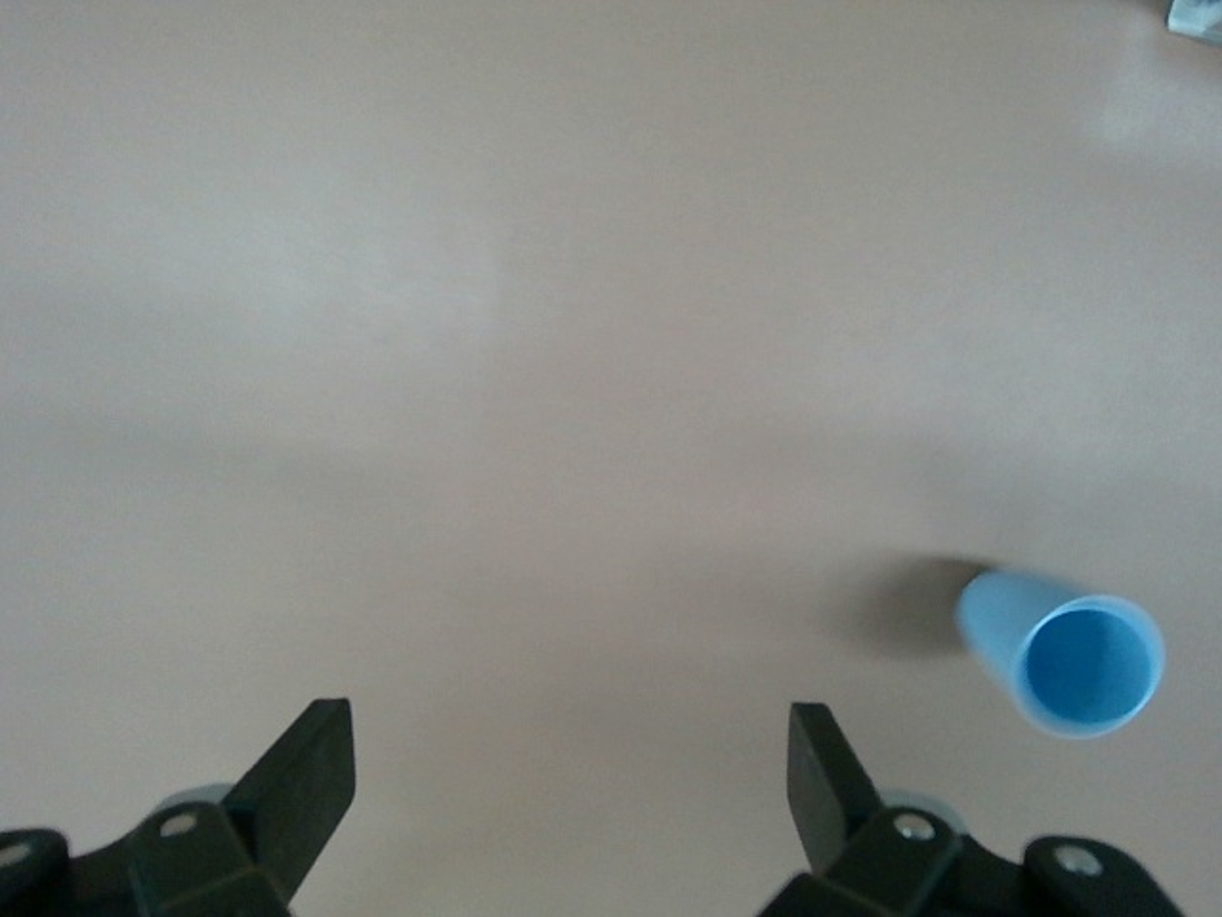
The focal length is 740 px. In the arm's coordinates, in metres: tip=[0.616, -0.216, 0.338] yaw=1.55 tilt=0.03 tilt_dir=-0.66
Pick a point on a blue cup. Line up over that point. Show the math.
Blue cup: at (1075, 654)
Going straight down, the gripper lands at: (610, 506)
Gap right in the picture ≈ 0.281 m
Gap up in the picture ≈ -0.086 m
Picture right, in the arm's axes = (cos(yaw), sin(yaw)) = (cos(1.55), sin(1.55)) = (0.021, 1.000)
Picture up, in the arm's axes = (-sin(yaw), cos(yaw)) = (-1.000, 0.021)
Move = gap right × picture right + gap up × picture up = 0.281 × (0.021, 1.000) + (-0.086) × (-1.000, 0.021) = (0.092, 0.279) m
Target = tip + move = (0.616, -0.216) + (0.092, 0.279) = (0.708, 0.063) m
Length of the move = √(0.092² + 0.279²) = 0.294 m
Lined up before moving (within 0.02 m)? 0.294 ≥ 0.02, so no
